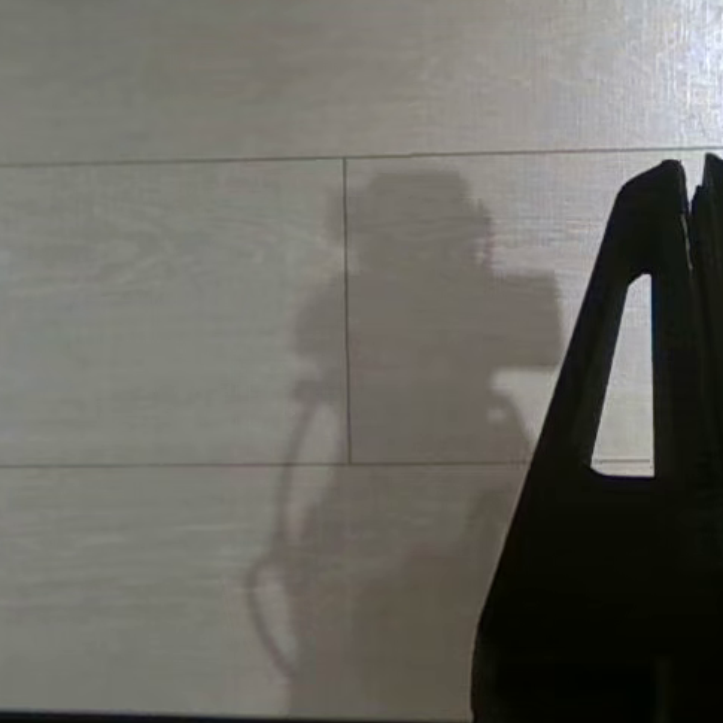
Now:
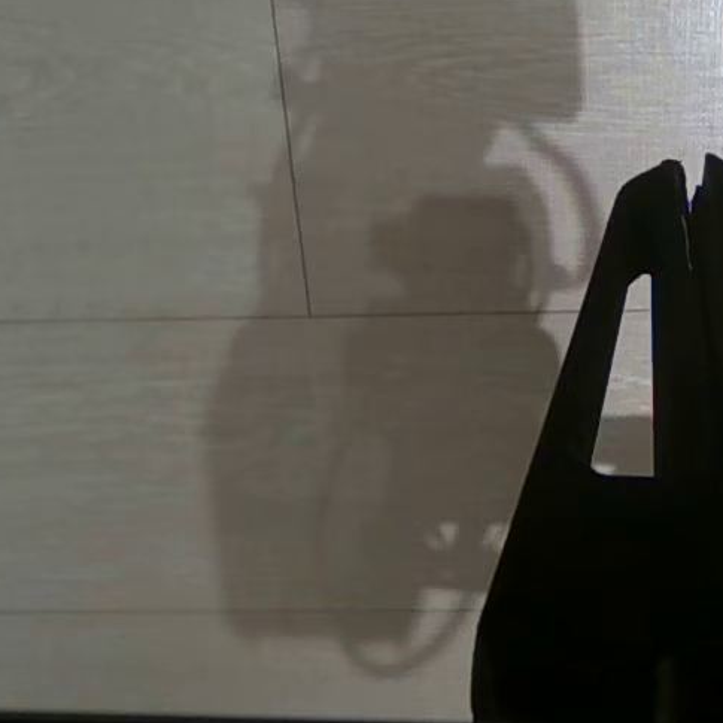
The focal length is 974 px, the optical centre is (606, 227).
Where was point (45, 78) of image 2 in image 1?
[149, 249]
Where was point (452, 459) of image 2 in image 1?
[469, 605]
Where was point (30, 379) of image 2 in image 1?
[89, 521]
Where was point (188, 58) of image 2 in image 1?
[271, 234]
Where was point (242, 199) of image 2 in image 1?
[302, 354]
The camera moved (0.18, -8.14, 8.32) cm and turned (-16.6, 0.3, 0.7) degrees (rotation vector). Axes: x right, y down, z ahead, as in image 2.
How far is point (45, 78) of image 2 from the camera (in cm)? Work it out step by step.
In image 1: (149, 249)
Lens distortion: small
Without the rotation = (149, 249) rotated by (16.6, -0.3, -0.7) degrees = (125, -34)
Disparity in y = -34 - 78 = -112 px
Pixels from centre = -34 - 227 = -261 px
Depth = (focal length × move down - pixels from centre × move ahead) / disparity = (974 × (-8.14) - (-261) × 8.32) / (-112) = (-7928.36 - (-2171.52)) / (-112) = -5756.84 / (-112) = 51.4 cm
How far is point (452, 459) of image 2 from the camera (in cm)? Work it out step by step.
In image 1: (469, 605)
Lens distortion: small
Without the rotation = (469, 605) rotated by (16.6, -0.3, -0.7) degrees = (476, 307)
Disparity in y = 307 - 459 = -152 px
Pixels from centre = 307 - 227 = 80 px
Depth = (focal length × move down - pixels from centre × move ahead) / disparity = (974 × (-8.14) - 80 × 8.32) / (-152) = (-7928.36 - 665.6) / (-152) = -8593.96 / (-152) = 56.5 cm
